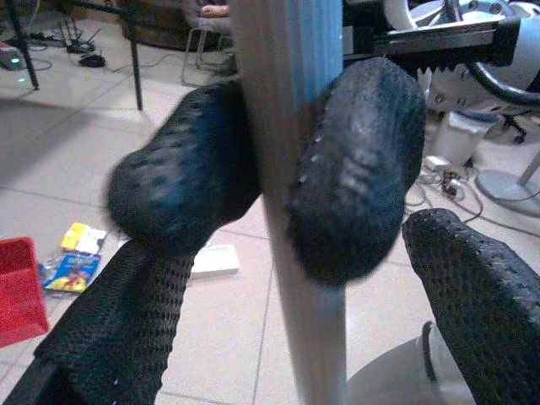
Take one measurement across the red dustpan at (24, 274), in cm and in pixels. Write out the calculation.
Physical span ~ 25.2 cm
Endpoints: (24, 238), (24, 339)
Span in the image = 339 - 238 = 101 px
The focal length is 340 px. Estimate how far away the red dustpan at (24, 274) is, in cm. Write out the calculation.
Depth = focal length * physical span / span in the image = 340 * 25.2 / 101 = 84.8 cm
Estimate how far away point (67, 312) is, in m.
0.06
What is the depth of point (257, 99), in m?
0.07
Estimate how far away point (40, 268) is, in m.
0.92
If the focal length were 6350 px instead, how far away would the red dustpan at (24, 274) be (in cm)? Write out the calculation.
Depth = focal length * physical span / span in the image = 6350 * 25.2 / 101 = 1584.4 cm
